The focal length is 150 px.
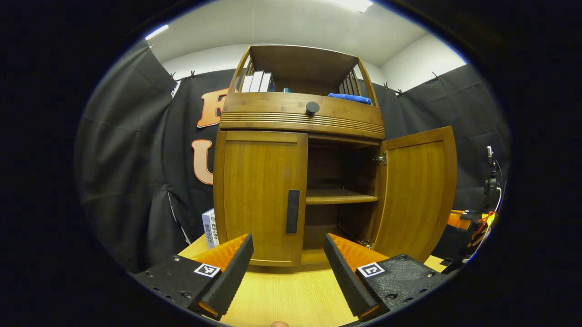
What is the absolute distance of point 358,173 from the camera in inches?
23.35

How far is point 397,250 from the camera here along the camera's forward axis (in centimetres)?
26.3

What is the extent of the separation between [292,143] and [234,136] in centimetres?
16.8

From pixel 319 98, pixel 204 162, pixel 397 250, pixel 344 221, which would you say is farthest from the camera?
pixel 204 162

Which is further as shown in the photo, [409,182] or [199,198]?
[199,198]

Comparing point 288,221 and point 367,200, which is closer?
point 288,221

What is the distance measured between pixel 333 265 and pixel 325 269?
539 millimetres

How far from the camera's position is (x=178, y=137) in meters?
0.77

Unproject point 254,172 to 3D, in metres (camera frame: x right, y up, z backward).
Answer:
(-0.099, -0.020, -0.395)

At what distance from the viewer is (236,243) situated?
0.387ft

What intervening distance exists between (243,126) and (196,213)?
866mm

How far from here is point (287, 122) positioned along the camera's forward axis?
403mm

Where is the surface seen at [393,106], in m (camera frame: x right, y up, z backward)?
(0.862, 0.568, -0.883)

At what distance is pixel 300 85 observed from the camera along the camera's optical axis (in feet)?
2.65

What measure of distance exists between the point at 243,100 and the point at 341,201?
47.8 centimetres

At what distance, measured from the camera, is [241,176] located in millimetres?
390

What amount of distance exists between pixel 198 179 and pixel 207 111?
511 mm

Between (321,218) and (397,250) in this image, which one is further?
(321,218)

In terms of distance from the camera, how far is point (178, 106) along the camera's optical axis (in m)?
0.75

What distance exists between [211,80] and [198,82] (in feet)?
0.41

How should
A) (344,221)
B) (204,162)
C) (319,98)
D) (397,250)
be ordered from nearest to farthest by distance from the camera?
(397,250), (319,98), (344,221), (204,162)

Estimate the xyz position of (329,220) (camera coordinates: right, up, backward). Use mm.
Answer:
(233, -364, -779)

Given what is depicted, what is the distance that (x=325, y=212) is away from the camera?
776mm
